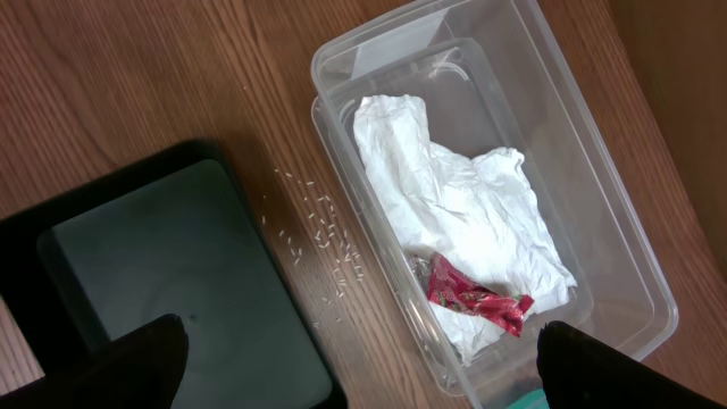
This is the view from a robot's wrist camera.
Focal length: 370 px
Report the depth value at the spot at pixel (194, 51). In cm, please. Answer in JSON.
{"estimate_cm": 34}
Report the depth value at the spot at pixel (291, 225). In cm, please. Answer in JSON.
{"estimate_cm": 35}
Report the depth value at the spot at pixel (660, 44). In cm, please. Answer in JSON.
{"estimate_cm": 39}
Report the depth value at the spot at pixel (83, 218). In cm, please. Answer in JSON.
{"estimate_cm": 32}
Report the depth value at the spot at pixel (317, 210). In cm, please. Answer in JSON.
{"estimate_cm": 35}
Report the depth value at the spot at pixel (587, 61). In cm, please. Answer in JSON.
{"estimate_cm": 41}
